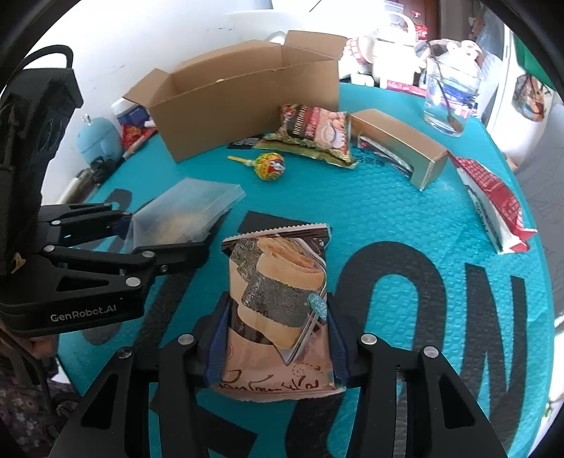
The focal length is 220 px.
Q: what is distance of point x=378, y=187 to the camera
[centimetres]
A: About 17.4 cm from the camera.
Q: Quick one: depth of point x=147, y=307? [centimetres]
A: Depth: 14.1 cm.
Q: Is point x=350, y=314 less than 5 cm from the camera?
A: No.
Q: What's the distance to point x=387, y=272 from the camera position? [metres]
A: 0.131 m, roughly.
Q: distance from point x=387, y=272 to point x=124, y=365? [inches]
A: Straight line: 5.9 in.
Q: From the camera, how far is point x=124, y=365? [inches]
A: Roughly 2.1 in.
